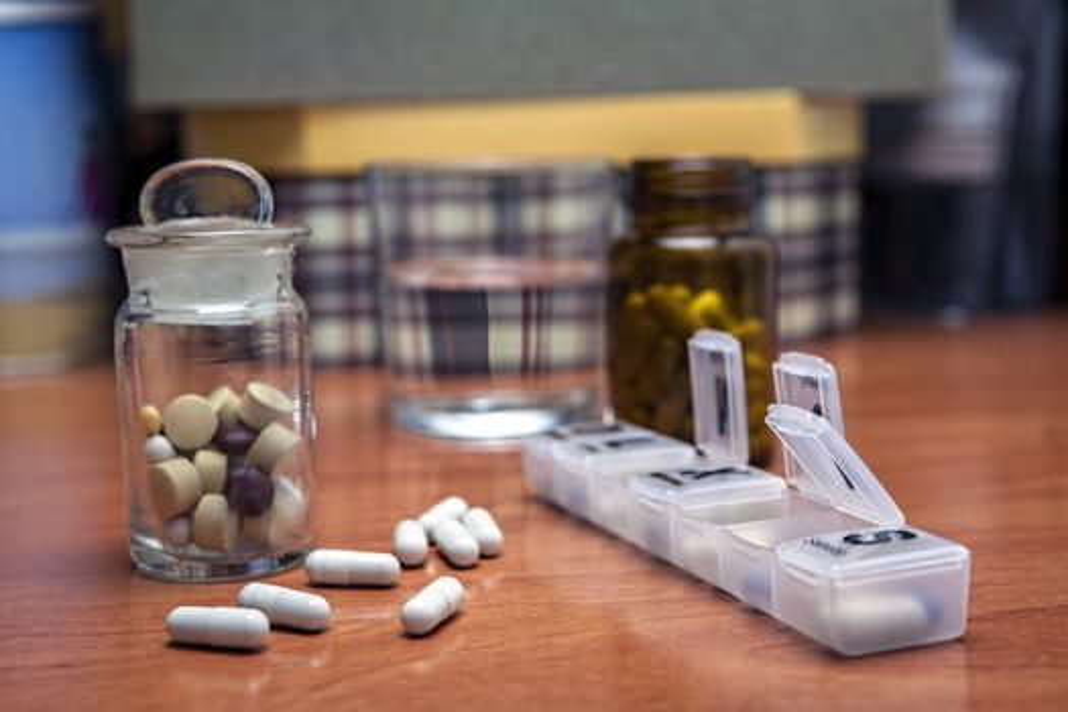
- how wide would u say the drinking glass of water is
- Roughly 0.08 metres.
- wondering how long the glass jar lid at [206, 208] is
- Roughly 0.04 metres.
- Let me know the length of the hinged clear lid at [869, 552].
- Roughly 0.04 metres.
